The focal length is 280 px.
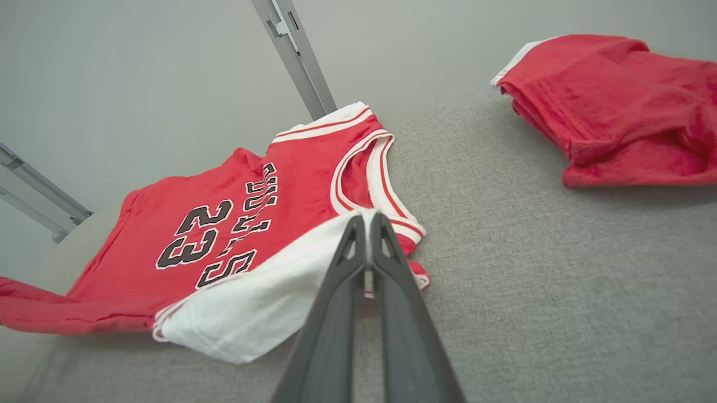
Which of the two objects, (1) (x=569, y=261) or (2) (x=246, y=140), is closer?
(1) (x=569, y=261)

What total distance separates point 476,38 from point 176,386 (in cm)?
72.3

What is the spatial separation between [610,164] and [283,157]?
0.31 meters

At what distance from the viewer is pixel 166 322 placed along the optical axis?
0.14 metres

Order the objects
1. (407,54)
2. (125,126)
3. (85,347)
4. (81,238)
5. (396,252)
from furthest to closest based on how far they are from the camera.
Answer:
1. (125,126)
2. (407,54)
3. (81,238)
4. (85,347)
5. (396,252)

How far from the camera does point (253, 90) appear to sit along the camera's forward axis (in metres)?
0.69

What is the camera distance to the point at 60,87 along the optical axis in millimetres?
694

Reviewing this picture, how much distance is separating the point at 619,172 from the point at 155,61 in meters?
0.87

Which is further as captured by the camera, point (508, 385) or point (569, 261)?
point (569, 261)

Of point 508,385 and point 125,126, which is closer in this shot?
point 508,385

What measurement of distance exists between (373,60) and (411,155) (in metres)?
0.43

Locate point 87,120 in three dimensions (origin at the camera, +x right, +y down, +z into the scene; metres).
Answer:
(-0.777, -0.234, 0.762)

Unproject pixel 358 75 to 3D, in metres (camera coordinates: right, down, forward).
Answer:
(0.002, -0.295, 0.644)

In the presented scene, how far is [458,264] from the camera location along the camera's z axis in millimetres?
186

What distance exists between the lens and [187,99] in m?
0.71

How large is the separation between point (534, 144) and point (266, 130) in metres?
0.68

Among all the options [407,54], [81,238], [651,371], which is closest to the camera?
[651,371]

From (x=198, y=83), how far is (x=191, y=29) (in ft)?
0.40

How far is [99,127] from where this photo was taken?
0.78 meters

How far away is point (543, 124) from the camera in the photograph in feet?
0.69

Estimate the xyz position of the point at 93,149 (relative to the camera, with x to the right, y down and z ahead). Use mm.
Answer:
(-820, -162, 830)

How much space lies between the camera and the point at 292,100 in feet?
2.31

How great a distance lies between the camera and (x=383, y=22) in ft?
1.86
